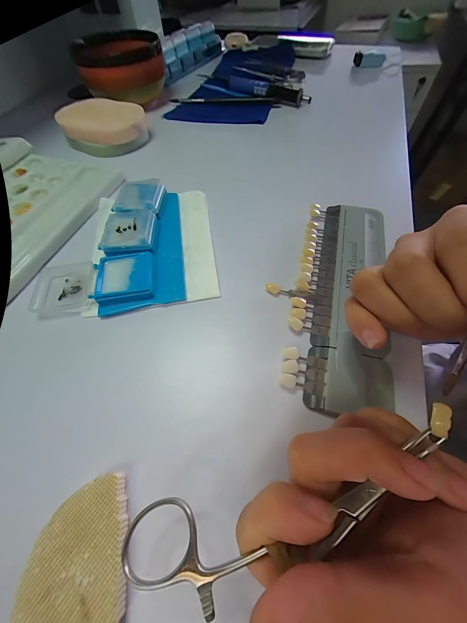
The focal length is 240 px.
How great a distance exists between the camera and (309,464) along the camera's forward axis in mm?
84

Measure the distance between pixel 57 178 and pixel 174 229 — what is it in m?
0.15

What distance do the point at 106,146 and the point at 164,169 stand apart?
0.548 feet

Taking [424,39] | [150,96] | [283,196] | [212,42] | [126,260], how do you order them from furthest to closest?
1. [424,39]
2. [283,196]
3. [212,42]
4. [150,96]
5. [126,260]

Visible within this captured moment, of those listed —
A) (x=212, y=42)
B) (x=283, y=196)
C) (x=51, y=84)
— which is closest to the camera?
(x=51, y=84)

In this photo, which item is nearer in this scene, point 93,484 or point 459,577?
point 459,577

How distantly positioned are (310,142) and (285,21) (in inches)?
27.98

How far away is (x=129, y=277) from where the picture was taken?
0.18m

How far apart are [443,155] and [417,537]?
5.952 feet

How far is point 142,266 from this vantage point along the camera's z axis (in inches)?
7.45

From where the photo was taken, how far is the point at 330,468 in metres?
0.08

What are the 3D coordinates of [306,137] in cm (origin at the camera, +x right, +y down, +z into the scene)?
(17.6, -42.1, 57.3)

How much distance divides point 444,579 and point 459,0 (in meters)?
1.78

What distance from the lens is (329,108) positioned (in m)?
0.52

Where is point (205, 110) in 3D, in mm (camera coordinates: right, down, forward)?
(-42, -296, 350)

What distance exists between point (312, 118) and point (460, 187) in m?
1.44

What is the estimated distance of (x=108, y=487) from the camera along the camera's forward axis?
118 mm

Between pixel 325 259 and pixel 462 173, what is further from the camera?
pixel 462 173

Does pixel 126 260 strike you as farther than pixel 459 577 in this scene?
Yes

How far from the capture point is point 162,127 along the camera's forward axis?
363 mm

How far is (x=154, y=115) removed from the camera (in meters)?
0.35

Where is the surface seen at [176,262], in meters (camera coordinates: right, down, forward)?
(-0.048, -0.041, 0.200)

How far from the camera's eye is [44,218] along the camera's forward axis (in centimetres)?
22.6
